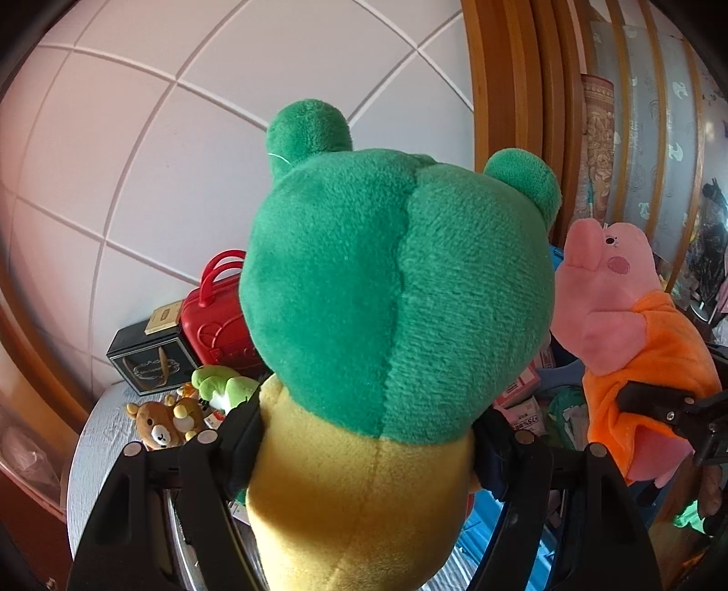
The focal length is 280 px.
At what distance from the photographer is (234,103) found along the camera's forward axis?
1.460 ft

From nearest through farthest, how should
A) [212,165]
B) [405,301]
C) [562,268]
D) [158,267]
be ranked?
[405,301] < [562,268] < [212,165] < [158,267]

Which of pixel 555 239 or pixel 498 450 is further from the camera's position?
pixel 555 239

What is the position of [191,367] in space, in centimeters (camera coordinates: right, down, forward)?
(-44.0, 15.2, 61.0)

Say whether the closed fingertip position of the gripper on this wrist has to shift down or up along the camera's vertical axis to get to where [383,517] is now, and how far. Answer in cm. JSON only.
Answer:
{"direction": "down", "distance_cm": 2.0}

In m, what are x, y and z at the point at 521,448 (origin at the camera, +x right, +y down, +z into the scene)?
(0.047, 0.042, 0.066)

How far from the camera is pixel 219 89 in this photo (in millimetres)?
412

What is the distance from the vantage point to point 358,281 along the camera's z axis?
6.0 centimetres

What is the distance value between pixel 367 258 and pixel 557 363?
585 mm

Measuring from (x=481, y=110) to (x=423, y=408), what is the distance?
79.6cm

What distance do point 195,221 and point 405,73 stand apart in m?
0.648

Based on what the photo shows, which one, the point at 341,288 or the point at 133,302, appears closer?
the point at 341,288

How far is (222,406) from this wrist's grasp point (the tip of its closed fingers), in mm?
494

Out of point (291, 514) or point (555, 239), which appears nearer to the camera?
point (291, 514)

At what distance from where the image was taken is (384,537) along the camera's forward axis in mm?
56

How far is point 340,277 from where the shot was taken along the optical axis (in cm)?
6.1

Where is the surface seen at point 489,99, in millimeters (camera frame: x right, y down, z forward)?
(328, -542, 521)

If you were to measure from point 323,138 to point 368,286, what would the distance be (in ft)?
0.181

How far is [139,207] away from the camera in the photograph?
1.553 feet

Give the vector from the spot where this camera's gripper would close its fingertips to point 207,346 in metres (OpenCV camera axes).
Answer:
(-0.343, 0.050, 0.414)

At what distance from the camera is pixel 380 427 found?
63 millimetres

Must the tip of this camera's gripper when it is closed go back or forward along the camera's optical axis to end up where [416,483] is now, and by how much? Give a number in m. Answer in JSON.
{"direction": "back", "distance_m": 0.069}

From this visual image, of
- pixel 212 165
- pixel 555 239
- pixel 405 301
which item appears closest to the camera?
pixel 405 301

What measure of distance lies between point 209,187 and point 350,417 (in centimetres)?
66.0

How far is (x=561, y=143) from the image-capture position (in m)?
0.623

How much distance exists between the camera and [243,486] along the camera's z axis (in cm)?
6.8

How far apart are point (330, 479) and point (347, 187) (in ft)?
0.237
